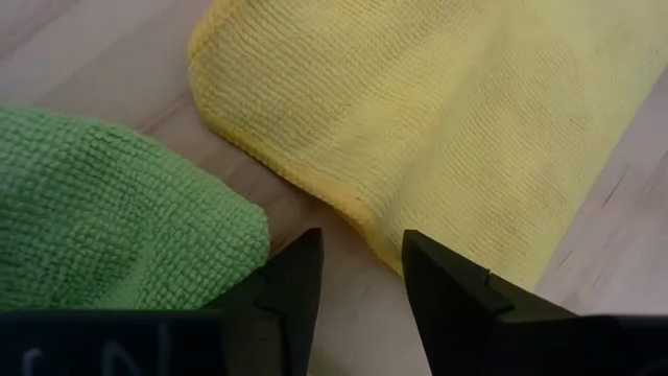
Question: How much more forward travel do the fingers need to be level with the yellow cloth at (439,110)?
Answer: 2.0 cm

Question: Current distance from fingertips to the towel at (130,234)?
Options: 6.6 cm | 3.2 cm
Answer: 6.6 cm

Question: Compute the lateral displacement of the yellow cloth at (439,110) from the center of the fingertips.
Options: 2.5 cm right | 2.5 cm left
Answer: 2.5 cm right

